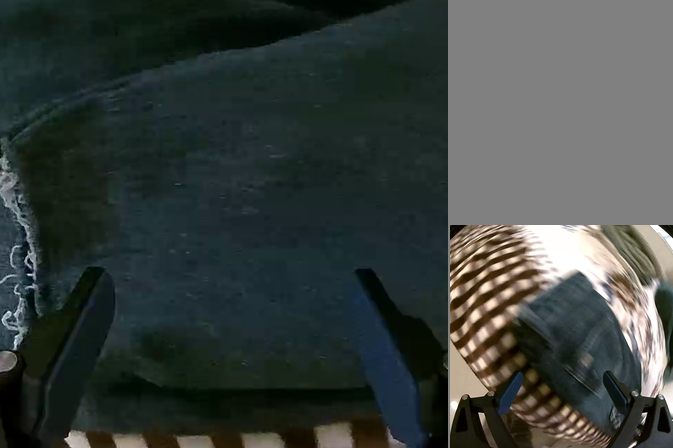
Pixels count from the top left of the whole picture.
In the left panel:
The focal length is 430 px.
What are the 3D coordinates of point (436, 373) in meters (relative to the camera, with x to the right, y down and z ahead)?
(0.042, 0.031, 0.074)

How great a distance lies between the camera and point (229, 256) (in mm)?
158

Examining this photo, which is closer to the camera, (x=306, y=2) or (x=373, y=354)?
(x=373, y=354)

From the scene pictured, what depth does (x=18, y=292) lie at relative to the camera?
0.194 meters

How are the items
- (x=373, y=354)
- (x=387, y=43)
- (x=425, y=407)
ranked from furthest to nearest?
1. (x=387, y=43)
2. (x=373, y=354)
3. (x=425, y=407)

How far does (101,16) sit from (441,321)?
0.188 m

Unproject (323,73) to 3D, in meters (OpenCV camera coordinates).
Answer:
(0.036, -0.053, 0.142)

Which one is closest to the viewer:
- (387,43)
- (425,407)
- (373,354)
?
(425,407)

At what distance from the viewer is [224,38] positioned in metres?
0.163

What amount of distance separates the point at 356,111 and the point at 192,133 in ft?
0.200

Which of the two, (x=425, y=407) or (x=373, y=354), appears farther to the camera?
(x=373, y=354)

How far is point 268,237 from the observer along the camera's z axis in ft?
0.504

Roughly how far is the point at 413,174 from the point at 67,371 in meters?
0.122

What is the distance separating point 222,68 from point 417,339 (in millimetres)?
118

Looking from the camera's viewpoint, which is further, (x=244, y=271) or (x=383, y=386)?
(x=244, y=271)

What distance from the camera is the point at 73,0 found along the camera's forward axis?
17.0cm

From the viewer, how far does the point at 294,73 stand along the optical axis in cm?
14.6

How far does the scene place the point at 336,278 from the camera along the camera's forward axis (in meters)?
0.147

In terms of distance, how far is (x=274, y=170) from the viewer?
0.151m

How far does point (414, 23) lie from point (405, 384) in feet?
0.405

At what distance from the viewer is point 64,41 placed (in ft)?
0.567

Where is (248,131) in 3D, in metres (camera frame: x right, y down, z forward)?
(0.009, -0.033, 0.152)
